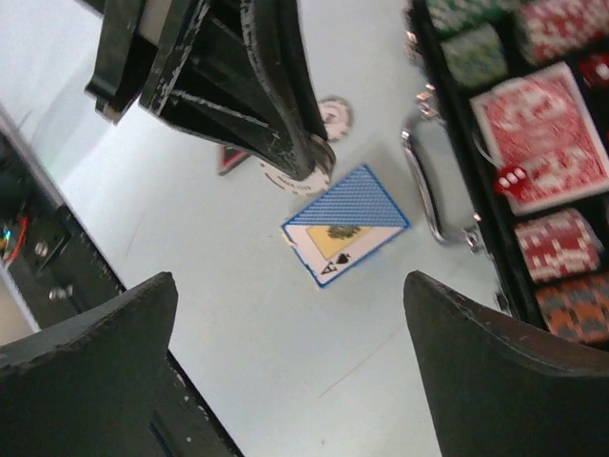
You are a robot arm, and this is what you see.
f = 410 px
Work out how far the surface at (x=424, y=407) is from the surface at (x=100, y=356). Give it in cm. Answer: roughly 29.5 centimetres
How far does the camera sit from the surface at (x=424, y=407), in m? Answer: roughly 0.324 metres
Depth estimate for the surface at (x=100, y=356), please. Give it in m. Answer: roughly 0.090 metres
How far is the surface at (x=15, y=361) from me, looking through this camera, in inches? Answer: roughly 2.7 inches
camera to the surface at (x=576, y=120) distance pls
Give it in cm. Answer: roughly 27.8 centimetres
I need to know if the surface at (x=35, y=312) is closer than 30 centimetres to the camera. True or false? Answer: false
